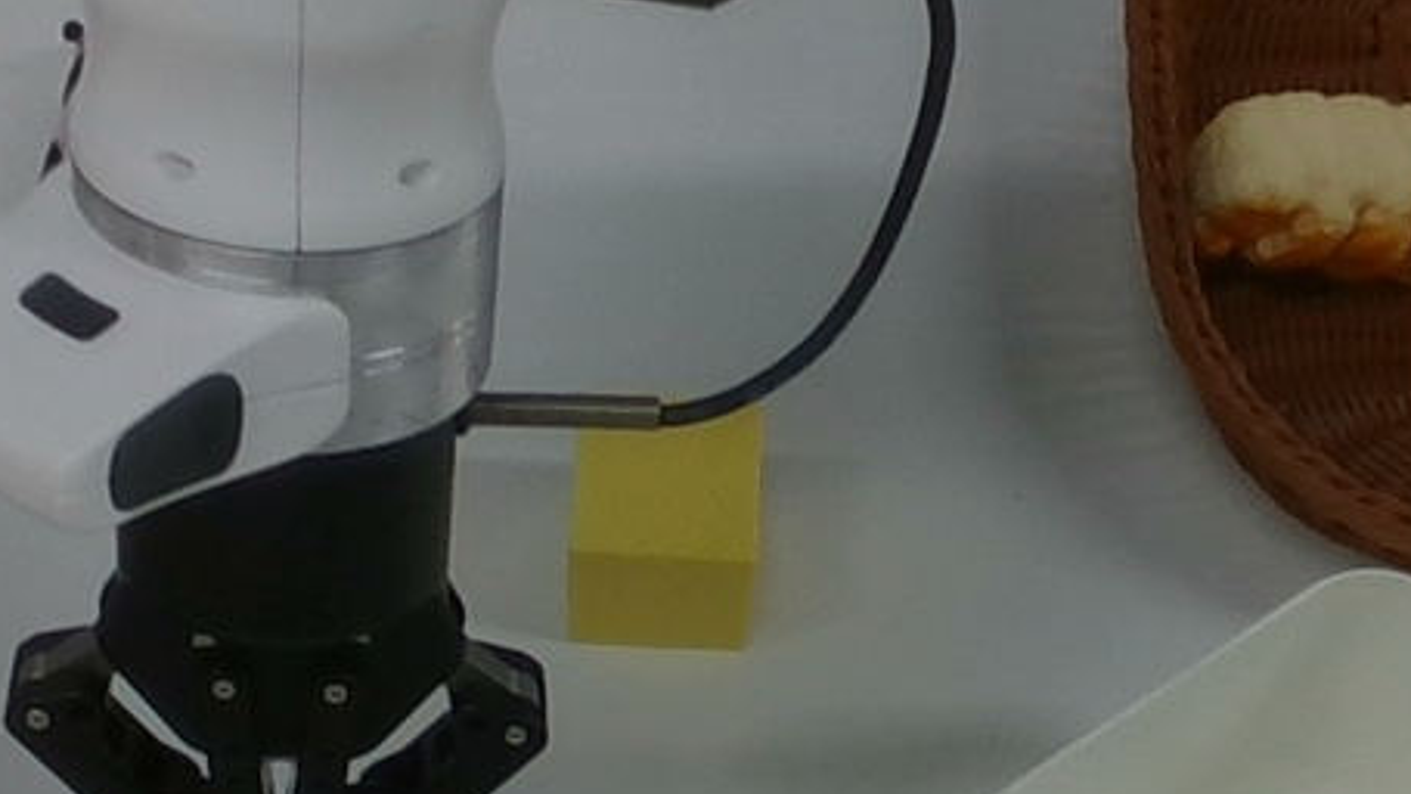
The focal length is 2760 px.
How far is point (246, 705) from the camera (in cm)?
63.1
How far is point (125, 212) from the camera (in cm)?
53.5
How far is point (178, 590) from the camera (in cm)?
59.4
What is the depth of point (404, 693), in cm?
64.0
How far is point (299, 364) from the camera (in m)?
0.539
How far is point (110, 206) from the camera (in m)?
0.538
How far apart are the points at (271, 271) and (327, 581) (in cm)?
8.0
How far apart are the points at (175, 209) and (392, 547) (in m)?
0.096
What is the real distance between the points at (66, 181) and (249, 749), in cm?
14.3
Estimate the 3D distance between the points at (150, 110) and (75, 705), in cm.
17.0
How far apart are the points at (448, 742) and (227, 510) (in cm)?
10.7
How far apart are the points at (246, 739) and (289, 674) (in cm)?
1.9
